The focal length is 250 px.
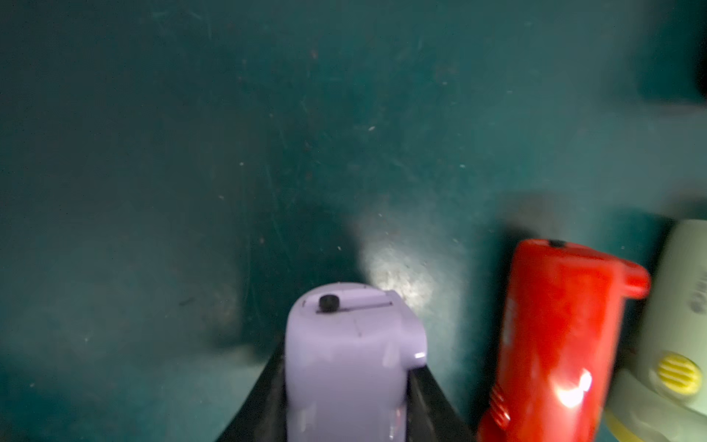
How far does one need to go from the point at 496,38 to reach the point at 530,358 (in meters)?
0.124

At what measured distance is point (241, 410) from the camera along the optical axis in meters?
0.064

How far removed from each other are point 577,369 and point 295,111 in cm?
14.2

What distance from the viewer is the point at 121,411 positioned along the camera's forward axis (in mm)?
95

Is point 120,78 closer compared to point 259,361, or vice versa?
point 120,78

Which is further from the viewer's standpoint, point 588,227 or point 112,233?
point 588,227

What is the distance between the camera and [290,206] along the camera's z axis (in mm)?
94

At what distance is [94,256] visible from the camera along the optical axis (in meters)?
0.084

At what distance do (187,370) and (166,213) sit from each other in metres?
0.059

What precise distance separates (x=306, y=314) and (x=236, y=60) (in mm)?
79

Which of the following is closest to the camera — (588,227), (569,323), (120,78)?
(120,78)

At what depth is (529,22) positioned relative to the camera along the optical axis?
0.326ft

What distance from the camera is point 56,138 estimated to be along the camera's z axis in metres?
0.075

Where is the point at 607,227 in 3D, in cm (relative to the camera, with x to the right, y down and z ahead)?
(13.6, 0.7, 12.9)

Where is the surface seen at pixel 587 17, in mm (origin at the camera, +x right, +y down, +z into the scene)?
(100, -78, 104)

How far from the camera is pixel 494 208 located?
0.371ft

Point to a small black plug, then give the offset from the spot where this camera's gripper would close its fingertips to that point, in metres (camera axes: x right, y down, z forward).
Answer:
(329, 301), offset (-0.006, -0.025, -0.019)

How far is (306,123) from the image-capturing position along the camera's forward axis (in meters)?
0.089
